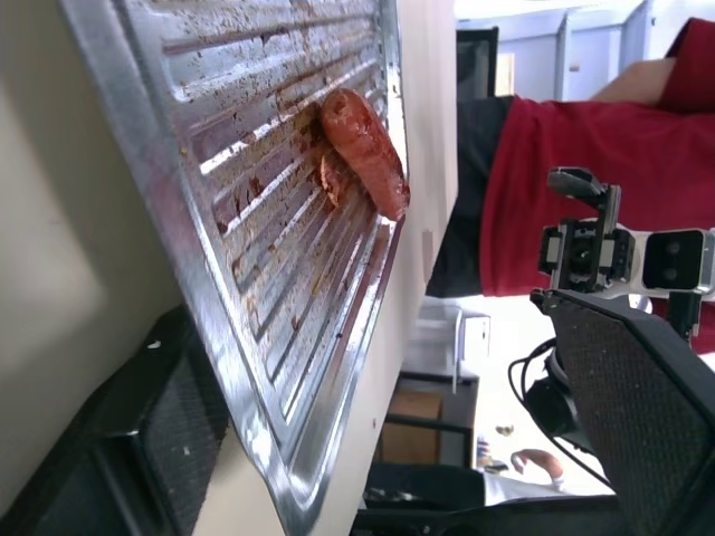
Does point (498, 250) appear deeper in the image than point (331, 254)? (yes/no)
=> Yes.
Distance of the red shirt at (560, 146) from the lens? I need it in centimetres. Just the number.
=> 77.7
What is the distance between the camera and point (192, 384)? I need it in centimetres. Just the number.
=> 7.0
